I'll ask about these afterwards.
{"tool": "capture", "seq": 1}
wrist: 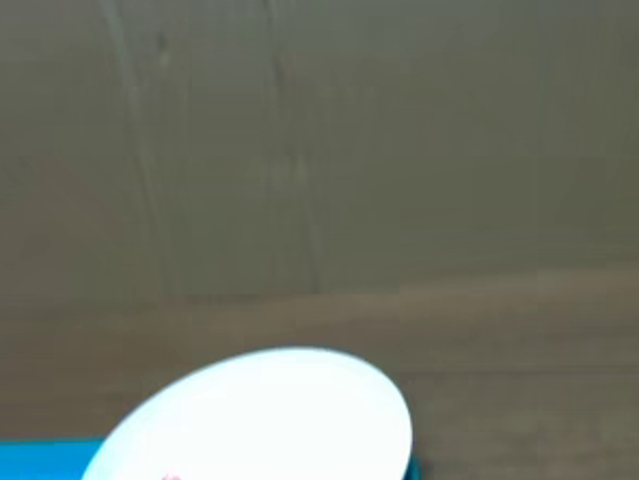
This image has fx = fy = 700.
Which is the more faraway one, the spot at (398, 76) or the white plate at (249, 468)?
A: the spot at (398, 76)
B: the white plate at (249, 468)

A

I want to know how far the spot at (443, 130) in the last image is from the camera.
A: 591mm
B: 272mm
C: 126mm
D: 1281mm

A

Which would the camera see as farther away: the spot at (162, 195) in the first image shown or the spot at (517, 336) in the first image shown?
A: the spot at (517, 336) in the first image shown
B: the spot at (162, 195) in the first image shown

B

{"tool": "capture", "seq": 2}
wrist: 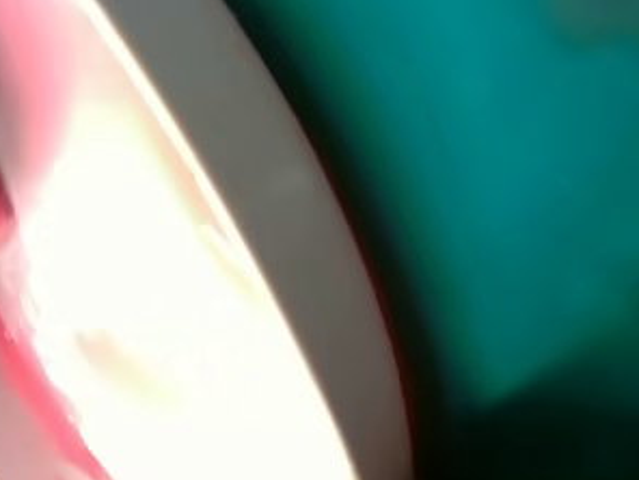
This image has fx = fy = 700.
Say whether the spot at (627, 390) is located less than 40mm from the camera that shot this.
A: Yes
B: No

B

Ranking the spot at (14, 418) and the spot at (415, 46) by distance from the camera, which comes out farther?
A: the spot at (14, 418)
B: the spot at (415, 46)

A

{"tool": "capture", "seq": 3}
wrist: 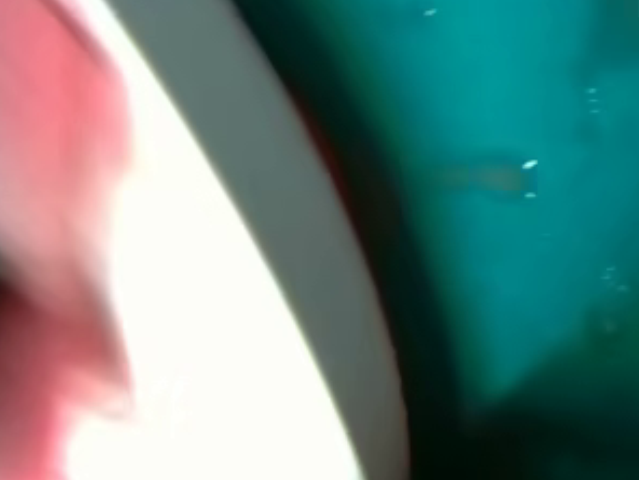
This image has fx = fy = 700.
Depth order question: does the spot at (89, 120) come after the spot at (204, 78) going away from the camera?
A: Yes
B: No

A

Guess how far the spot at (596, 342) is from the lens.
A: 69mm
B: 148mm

A

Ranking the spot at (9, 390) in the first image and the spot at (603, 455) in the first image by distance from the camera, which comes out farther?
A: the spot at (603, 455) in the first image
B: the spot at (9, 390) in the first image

B

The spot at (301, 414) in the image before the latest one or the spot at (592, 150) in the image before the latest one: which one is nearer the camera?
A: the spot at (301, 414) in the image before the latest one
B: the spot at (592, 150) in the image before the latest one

B

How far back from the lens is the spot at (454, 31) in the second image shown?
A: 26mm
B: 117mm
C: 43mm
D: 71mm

D

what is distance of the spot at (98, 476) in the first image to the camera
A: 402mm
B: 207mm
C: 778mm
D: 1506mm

A

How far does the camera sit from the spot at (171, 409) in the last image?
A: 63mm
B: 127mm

B

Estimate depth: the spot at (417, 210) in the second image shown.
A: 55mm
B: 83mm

B

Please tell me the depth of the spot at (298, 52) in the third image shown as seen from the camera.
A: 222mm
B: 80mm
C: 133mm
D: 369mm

B

